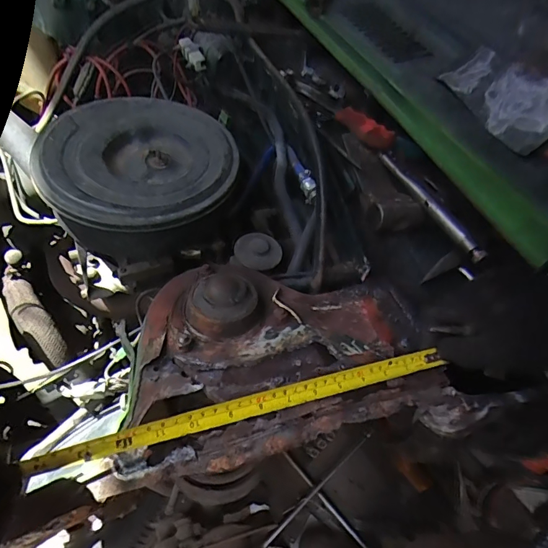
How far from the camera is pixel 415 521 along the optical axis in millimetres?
1212

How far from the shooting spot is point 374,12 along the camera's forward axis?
0.61 metres

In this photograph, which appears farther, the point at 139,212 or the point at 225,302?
the point at 139,212

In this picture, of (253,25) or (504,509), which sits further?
(504,509)

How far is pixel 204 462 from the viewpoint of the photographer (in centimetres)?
30.8

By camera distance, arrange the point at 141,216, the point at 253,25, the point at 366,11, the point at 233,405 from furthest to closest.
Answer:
the point at 253,25 > the point at 366,11 > the point at 141,216 > the point at 233,405

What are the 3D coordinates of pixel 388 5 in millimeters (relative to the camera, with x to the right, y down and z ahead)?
(171, -401, 627)

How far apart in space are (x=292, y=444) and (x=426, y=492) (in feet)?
3.62

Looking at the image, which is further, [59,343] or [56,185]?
[59,343]

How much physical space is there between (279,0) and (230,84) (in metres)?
0.15

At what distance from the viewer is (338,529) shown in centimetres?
120.4

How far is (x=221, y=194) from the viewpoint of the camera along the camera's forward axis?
0.50 meters

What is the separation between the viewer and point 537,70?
53.0 cm

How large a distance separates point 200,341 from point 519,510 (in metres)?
1.32

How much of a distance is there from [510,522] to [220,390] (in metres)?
1.28

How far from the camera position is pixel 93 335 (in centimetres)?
78.0

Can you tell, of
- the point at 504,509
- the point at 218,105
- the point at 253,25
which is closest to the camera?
the point at 253,25

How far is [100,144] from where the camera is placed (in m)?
0.51

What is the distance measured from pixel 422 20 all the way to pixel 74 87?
2.042 ft

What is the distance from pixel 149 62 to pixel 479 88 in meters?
0.56

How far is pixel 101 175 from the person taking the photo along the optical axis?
483 millimetres

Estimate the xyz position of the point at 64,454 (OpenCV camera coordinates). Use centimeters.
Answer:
(-13.5, 11.6, 27.1)

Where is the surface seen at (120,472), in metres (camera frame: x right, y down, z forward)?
(-0.109, 0.141, 0.298)
